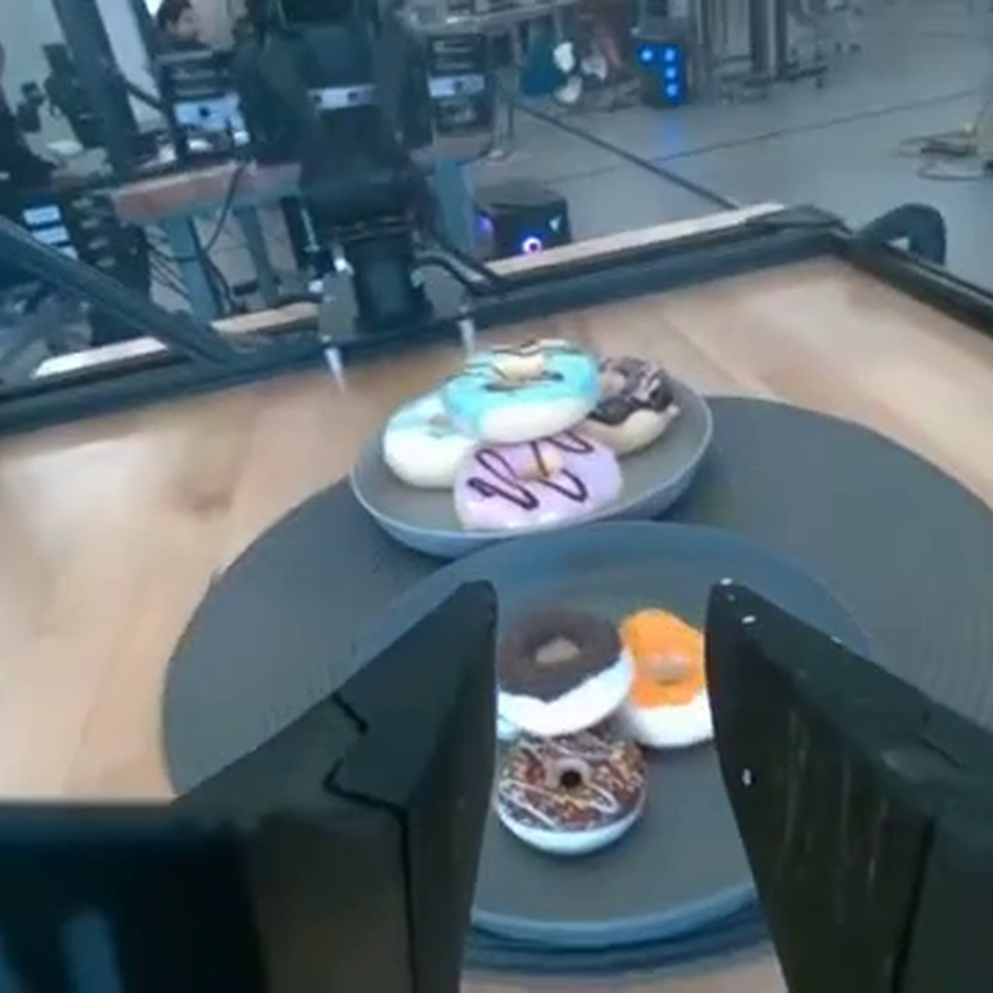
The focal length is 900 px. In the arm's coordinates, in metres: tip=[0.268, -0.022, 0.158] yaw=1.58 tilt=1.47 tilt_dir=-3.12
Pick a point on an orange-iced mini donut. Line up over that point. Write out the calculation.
Orange-iced mini donut: at (666, 715)
Spot straight below the gripper: below the image
Error right in the image ≈ 0.015 m
Error up in the image ≈ 0.145 m
Image right, in the arm's axes = (cos(yaw), sin(yaw)) = (cos(1.58), sin(1.58)) = (-0.009, 1.000)
Image up, in the arm's axes = (-sin(yaw), cos(yaw)) = (-1.000, -0.009)
Move = error right × image right + error up × image up = 0.015 × (-0.009, 1.000) + 0.145 × (-1.000, -0.009) = (-0.145, 0.014) m
Target = tip + move = (0.268, -0.022) + (-0.145, 0.014) = (0.123, -0.008) m
Distance to move = √((-0.145)² + 0.014²) = 0.146 m
Lined up before moving (within 0.02 m)? 0.146 ≥ 0.02, so no
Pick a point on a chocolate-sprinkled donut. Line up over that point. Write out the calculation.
Chocolate-sprinkled donut: at (566, 776)
Spot straight below the gripper: below the image
Error right in the image ≈ -0.019 m
Error up in the image ≈ 0.126 m
Image right, in the arm's axes = (cos(yaw), sin(yaw)) = (cos(1.58), sin(1.58)) = (-0.009, 1.000)
Image up, in the arm's axes = (-sin(yaw), cos(yaw)) = (-1.000, -0.009)
Move = error right × image right + error up × image up = -0.019 × (-0.009, 1.000) + 0.126 × (-1.000, -0.009) = (-0.126, -0.020) m
Target = tip + move = (0.268, -0.022) + (-0.126, -0.020) = (0.142, -0.042) m
Distance to move = √((-0.126)² + (-0.020)²) = 0.128 m
Lined up before moving (within 0.02 m)? 0.128 ≥ 0.02, so no
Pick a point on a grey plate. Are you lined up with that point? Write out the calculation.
Grey plate: at (415, 511)
Spot straight below the gripper: below the image
Error right in the image ≈ -0.087 m
Error up in the image ≈ 0.321 m
Image right, in the arm's axes = (cos(yaw), sin(yaw)) = (cos(1.58), sin(1.58)) = (-0.009, 1.000)
Image up, in the arm's axes = (-sin(yaw), cos(yaw)) = (-1.000, -0.009)
Move = error right × image right + error up × image up = -0.087 × (-0.009, 1.000) + 0.321 × (-1.000, -0.009) = (-0.320, -0.090) m
Target = tip + move = (0.268, -0.022) + (-0.320, -0.090) = (-0.052, -0.112) m
Distance to move = √((-0.320)² + (-0.090)²) = 0.332 m
Lined up (within 0.02 m)? 0.332 ≥ 0.02, so no
